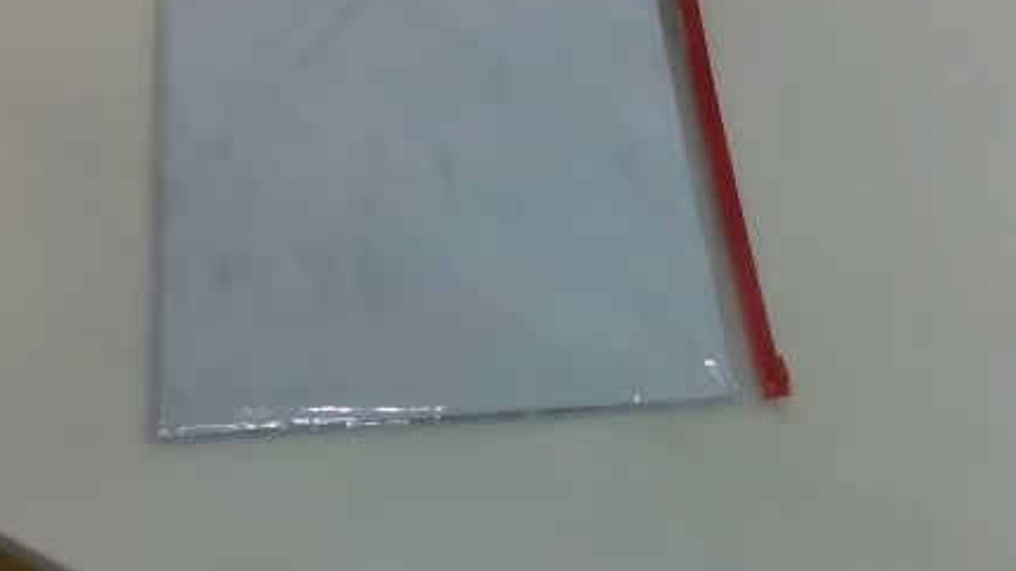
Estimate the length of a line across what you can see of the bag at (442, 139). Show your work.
Physical size: about 22.1 cm
Edges: (159, 139), (694, 139)
Apparent size = 694 - 159 = 535 px
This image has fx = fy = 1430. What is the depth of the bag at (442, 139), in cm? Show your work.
Distance from the camera = focal length * physical size / apparent size = 1430 * 22.1 / 535 = 59.1 cm
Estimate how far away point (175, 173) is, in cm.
58.1
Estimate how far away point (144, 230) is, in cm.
56.7
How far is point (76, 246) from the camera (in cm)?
56.1
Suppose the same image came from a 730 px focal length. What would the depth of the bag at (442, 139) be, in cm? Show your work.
Distance from the camera = focal length * physical size / apparent size = 730 * 22.1 / 535 = 30.2 cm
